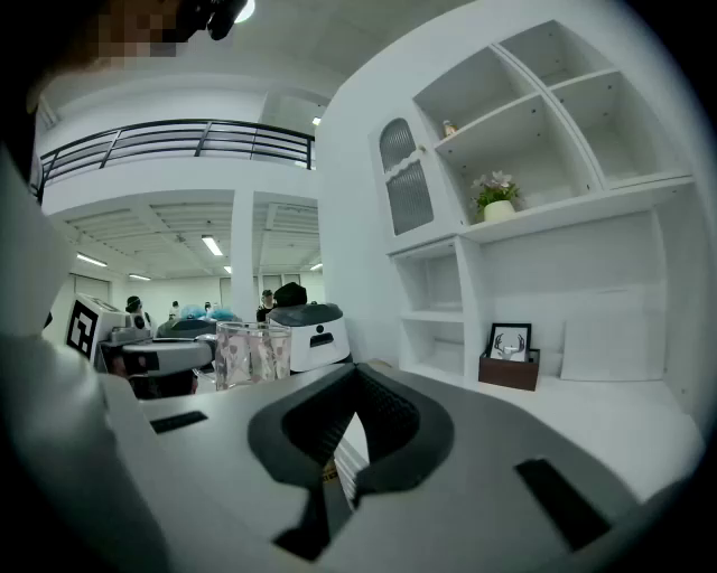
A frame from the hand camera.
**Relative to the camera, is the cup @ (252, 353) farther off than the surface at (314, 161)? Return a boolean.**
False

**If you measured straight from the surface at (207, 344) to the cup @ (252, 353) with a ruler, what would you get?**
Roughly 0.2 ft.

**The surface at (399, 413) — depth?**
Roughly 0.2 ft.

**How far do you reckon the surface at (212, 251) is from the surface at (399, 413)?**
Roughly 13.6 ft.

